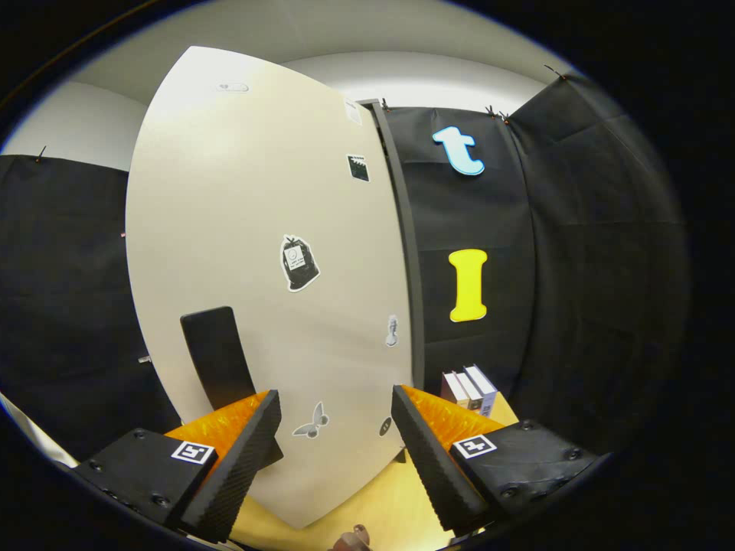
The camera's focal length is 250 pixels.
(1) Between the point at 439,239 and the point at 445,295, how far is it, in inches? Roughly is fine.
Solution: 9 in.
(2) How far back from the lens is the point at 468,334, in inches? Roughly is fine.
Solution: 35 in.
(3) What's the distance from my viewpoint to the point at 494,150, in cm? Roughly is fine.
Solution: 83 cm.
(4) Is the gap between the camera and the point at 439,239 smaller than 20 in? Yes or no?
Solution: No.
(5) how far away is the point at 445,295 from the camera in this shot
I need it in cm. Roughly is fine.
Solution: 88 cm.
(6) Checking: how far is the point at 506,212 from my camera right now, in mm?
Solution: 851 mm.
